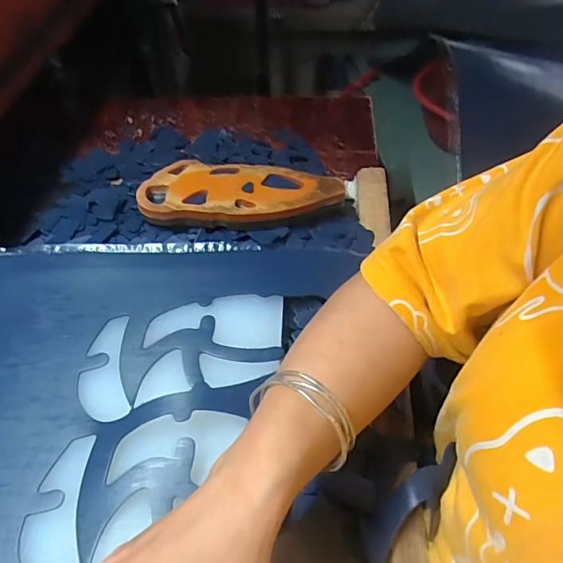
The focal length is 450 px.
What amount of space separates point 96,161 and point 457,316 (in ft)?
1.90

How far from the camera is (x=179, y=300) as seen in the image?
0.42 metres

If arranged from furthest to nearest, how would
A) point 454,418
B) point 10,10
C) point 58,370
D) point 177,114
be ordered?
point 177,114
point 10,10
point 58,370
point 454,418

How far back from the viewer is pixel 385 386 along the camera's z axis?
0.902 feet

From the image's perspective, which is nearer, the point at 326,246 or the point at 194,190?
the point at 326,246

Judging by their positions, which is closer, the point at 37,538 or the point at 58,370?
the point at 37,538

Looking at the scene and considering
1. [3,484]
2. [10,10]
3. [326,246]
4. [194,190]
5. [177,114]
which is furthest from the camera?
[177,114]

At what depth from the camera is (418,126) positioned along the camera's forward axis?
1143mm

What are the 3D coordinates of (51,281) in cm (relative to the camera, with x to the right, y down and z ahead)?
(-23.1, 0.0, 43.6)

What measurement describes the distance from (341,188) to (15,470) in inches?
17.05

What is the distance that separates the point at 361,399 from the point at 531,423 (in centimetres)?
8.4

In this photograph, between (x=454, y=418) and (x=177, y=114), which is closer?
(x=454, y=418)

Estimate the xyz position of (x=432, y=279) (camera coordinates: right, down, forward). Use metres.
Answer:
(0.088, 0.000, 0.280)

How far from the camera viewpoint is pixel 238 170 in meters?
0.57

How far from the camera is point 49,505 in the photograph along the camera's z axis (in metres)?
0.29

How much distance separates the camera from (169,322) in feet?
1.33

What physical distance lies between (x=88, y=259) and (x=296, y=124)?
0.41 m

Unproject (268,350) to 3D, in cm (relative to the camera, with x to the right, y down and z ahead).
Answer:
(-1.2, 6.0, 38.6)

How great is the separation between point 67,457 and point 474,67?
40.95 inches

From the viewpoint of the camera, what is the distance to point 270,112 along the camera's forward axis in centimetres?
75.9

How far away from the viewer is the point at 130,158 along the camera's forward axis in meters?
0.67

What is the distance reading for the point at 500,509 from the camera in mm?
213

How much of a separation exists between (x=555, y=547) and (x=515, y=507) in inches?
0.82
